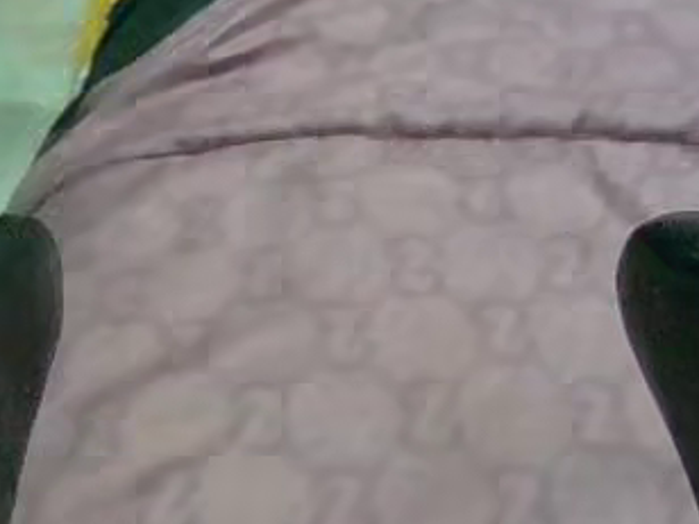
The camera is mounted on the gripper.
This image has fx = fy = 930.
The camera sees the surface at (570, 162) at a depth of 23 cm.
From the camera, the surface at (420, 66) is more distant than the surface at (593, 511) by 8 cm.
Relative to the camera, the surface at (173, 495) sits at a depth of 18 cm.
